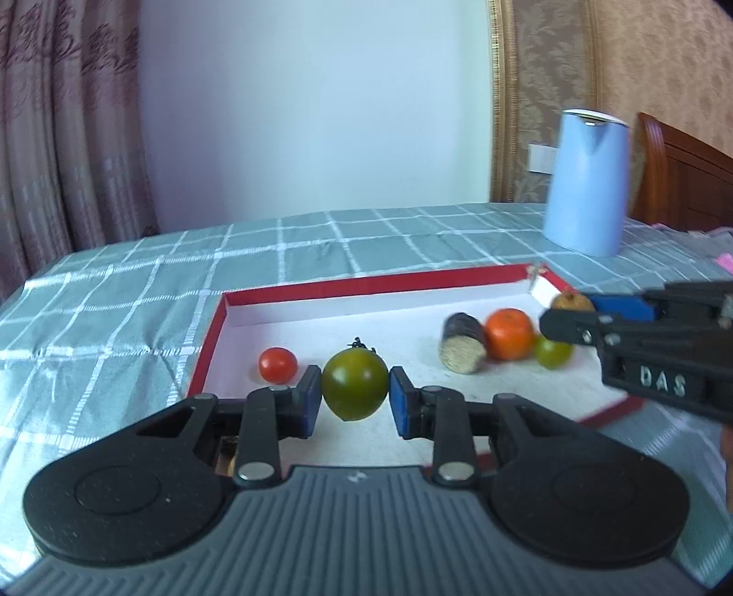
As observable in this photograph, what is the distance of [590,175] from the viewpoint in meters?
0.417

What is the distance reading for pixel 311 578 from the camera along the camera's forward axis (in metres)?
0.036

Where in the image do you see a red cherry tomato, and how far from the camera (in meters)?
[277,365], 0.226 meters

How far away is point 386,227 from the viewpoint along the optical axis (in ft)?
1.795

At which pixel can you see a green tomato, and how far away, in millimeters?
(355, 384), 140 millimeters

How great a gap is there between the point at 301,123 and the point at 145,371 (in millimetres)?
987

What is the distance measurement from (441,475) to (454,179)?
1138mm

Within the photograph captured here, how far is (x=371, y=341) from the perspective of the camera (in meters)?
0.277

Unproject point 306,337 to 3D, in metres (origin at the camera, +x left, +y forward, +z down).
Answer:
(0.043, 0.284, 0.040)

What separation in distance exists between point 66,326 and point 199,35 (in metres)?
1.097

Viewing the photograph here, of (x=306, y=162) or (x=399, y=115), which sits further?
(x=306, y=162)

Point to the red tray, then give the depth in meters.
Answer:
(367,287), 0.309 meters

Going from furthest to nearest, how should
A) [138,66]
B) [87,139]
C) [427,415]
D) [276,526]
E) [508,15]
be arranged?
[138,66] → [87,139] → [508,15] → [427,415] → [276,526]

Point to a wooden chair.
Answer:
[687,179]

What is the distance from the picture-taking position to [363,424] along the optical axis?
202mm

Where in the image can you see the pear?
(571, 301)

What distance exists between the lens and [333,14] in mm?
832

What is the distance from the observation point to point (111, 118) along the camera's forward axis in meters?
0.831

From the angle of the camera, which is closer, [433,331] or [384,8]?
[433,331]

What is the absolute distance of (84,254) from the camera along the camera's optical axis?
511 mm

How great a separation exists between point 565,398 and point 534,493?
0.204 m

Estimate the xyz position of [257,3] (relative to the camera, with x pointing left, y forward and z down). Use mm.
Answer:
(332, 803, -956)
